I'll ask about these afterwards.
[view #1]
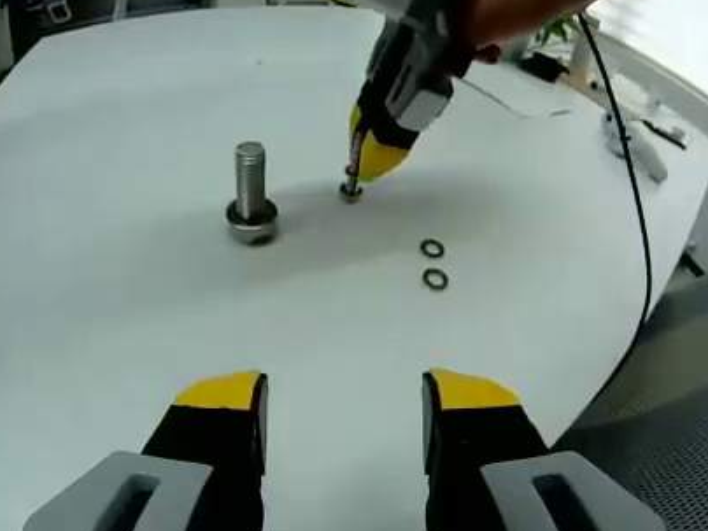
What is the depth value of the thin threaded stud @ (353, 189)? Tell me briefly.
11.4in or so.
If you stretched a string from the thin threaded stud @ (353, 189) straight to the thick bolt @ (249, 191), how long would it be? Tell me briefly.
It's about 3.7in.
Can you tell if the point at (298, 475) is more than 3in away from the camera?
yes
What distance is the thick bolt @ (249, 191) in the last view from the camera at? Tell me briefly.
Close to 8.8in.
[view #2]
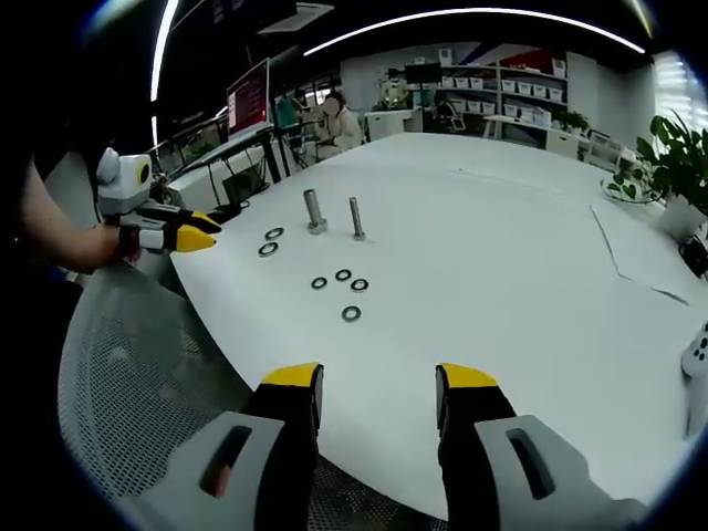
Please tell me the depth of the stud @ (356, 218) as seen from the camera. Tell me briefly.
Looks like 12.1in.
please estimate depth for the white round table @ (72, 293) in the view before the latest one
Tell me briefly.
It's 7.5in away.
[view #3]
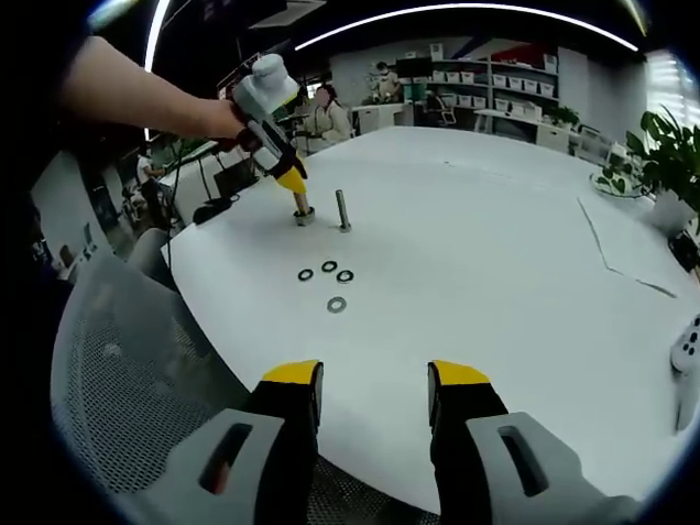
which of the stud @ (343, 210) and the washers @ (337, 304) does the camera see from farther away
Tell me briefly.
The stud.
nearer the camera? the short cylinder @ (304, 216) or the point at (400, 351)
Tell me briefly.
Should be the point at (400, 351).
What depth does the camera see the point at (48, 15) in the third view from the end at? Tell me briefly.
95.0in, roughly.
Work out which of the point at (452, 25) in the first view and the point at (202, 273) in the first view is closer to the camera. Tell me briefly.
The point at (452, 25) in the first view is the nearer one.
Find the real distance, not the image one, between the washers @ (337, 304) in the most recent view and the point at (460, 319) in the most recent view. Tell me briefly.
About 4.7in, straight-line.
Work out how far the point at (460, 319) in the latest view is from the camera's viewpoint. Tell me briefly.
7.4in or so.
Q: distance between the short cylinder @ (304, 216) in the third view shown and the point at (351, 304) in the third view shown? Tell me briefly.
About 7.3in.
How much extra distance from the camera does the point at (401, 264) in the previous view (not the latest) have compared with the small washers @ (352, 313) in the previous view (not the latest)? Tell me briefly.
The gap is 1.8in.
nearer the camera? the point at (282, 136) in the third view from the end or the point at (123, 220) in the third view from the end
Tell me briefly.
The point at (123, 220) in the third view from the end is nearer.
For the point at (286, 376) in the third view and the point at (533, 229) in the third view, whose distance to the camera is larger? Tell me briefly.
The farther one is the point at (533, 229) in the third view.
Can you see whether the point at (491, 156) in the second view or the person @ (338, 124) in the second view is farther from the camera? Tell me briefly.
The person @ (338, 124) in the second view lies farther out.
